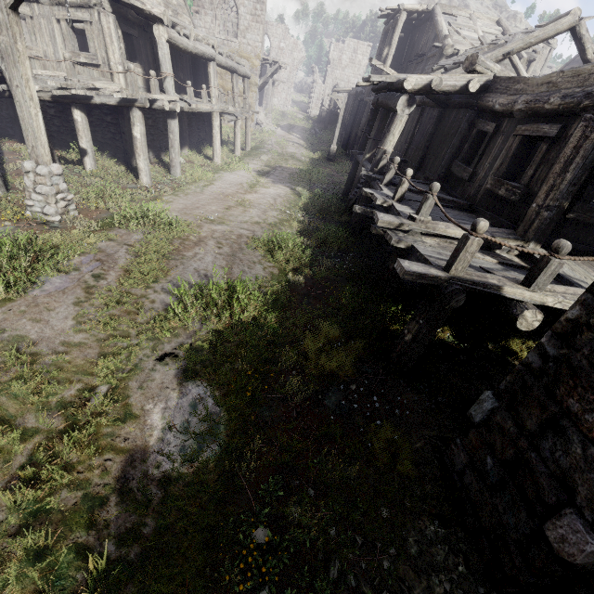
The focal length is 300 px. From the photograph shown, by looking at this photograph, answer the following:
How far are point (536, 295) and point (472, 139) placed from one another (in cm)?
676

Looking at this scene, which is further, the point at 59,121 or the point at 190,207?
the point at 59,121

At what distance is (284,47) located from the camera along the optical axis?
4556cm

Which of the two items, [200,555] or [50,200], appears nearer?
[200,555]

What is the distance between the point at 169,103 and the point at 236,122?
9293mm

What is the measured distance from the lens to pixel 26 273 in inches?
190

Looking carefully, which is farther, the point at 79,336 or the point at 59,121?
the point at 59,121

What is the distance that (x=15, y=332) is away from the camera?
3.99m

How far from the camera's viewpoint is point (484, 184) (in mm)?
7562

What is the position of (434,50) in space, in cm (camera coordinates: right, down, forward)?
(887, -1585, 1911)

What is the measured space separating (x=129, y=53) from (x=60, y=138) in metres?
4.67

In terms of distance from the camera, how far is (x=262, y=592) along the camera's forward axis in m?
2.46

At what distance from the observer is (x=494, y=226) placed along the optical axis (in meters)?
6.71

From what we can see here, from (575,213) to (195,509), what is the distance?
788 cm

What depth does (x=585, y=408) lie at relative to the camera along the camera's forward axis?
2.29 meters

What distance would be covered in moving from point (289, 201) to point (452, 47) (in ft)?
49.5

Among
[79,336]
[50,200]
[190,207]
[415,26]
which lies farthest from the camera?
[415,26]

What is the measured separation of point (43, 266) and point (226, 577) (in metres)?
5.68

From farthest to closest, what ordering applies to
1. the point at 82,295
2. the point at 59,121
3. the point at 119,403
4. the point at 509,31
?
1. the point at 509,31
2. the point at 59,121
3. the point at 82,295
4. the point at 119,403

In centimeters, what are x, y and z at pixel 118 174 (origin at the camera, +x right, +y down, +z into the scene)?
(-658, -450, 1095)

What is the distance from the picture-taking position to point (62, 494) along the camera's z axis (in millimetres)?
2627

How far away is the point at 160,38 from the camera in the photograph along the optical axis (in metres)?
10.9

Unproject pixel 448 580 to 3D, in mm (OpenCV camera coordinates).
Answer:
(1430, 2672, 2799)
